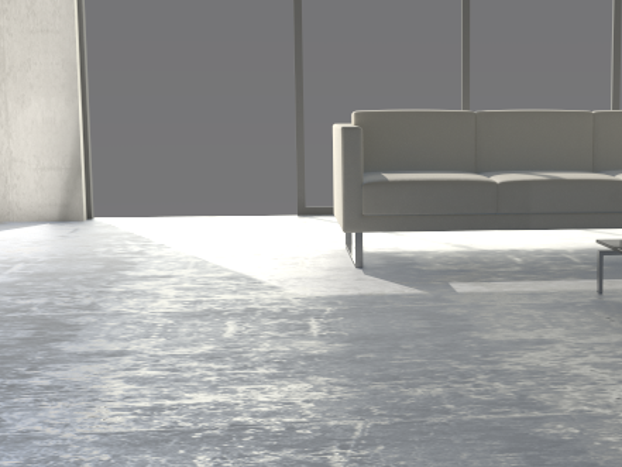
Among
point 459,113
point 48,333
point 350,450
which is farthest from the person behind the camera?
point 459,113

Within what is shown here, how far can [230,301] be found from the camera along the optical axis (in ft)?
14.6

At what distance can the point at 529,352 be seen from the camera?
3.44m

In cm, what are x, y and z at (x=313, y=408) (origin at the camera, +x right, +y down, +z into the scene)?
(1, 40, 285)

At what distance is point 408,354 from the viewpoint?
3436 mm

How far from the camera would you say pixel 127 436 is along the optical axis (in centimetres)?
265

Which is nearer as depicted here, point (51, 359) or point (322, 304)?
point (51, 359)

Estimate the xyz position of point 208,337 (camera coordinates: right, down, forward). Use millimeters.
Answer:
(-301, 310, 3756)

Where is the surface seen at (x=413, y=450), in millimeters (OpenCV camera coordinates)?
(204, 434, 2475)

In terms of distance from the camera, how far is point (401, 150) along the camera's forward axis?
5.82 meters

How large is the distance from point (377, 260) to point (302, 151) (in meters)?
2.32

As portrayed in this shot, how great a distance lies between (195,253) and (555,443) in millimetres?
3578

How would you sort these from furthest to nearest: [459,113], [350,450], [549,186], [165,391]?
1. [459,113]
2. [549,186]
3. [165,391]
4. [350,450]

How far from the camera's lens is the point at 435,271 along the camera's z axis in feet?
16.9

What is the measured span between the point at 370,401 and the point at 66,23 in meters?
5.09

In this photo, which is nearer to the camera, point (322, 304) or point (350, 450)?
point (350, 450)

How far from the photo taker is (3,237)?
6.71 metres

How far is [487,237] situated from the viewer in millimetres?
6424

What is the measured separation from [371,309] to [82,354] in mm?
1067

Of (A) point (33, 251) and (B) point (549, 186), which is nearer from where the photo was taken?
(B) point (549, 186)

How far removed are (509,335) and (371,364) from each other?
0.58 metres

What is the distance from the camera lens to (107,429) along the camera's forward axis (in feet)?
8.91

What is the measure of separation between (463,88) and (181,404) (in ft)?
16.9
